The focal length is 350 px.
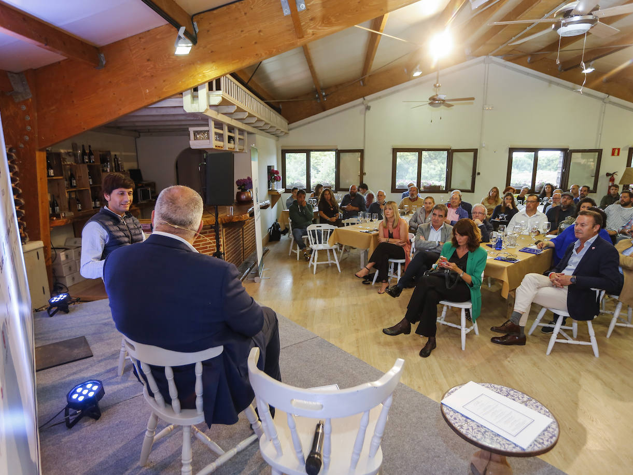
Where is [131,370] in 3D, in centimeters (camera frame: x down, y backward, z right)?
(114, -300, -158)

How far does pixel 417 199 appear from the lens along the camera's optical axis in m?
7.49

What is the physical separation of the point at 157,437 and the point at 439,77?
1063cm

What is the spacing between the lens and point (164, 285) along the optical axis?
1560 mm

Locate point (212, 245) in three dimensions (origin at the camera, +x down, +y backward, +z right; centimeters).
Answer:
(12, -512, -152)

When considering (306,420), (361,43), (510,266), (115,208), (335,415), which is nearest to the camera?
(335,415)

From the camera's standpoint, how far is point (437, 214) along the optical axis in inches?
177

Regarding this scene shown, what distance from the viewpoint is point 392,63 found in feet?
30.2

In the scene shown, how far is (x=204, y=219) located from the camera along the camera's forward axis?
4822mm

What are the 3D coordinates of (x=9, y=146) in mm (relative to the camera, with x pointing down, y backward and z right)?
(-957, -3667, -3236)

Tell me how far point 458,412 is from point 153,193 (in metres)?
8.36

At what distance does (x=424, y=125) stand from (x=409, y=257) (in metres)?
6.42

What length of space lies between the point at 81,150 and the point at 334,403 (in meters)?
6.68

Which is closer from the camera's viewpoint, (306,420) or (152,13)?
(306,420)

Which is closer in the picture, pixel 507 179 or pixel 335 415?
pixel 335 415

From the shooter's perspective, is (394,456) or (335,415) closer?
(335,415)

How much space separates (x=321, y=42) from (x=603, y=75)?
8108mm

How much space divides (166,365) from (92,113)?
130 inches

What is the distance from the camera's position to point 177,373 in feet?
5.58

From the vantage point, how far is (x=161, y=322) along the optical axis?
1589mm

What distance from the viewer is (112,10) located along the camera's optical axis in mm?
2940

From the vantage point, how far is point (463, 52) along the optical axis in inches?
376

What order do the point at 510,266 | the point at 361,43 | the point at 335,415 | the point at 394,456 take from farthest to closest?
the point at 361,43 > the point at 510,266 > the point at 394,456 > the point at 335,415
